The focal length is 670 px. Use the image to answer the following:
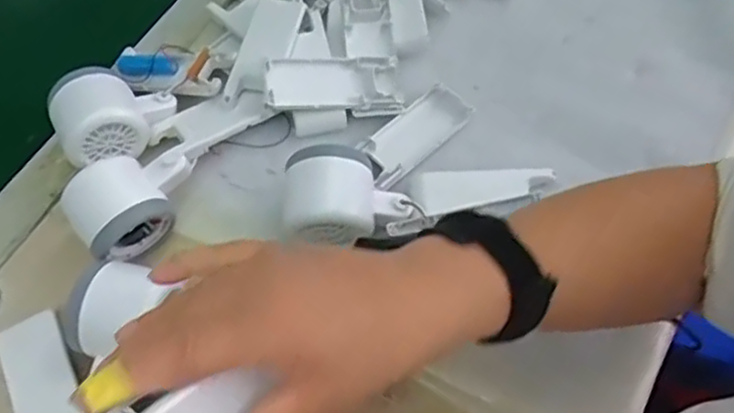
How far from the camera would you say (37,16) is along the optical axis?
0.565 m

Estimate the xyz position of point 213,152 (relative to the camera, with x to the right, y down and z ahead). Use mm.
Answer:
(-112, -39, 482)

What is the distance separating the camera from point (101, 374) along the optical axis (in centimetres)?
25.6

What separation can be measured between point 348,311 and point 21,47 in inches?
17.98

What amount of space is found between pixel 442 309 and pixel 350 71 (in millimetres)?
239

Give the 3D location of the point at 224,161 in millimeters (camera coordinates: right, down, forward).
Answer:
(-104, -33, 483)

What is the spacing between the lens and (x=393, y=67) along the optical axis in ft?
1.655

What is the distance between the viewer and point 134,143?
454mm

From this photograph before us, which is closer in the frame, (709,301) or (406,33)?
(709,301)

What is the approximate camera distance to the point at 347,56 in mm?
498

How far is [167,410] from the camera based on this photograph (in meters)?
0.257

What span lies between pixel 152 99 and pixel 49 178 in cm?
9.7

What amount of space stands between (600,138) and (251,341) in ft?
1.084

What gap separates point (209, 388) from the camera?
0.264 metres

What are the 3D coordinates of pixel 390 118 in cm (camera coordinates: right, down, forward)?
(1.7, -6.5, 49.5)

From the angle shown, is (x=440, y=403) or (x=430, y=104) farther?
(x=430, y=104)

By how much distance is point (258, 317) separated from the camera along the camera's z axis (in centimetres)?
26.5

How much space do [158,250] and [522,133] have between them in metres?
0.272

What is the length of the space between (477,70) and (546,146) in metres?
0.081

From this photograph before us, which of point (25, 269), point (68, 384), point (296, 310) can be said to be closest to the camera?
point (296, 310)

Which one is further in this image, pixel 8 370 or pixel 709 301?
pixel 8 370

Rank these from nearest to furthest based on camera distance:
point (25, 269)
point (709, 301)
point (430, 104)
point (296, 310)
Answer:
1. point (296, 310)
2. point (709, 301)
3. point (25, 269)
4. point (430, 104)

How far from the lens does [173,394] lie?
0.851ft
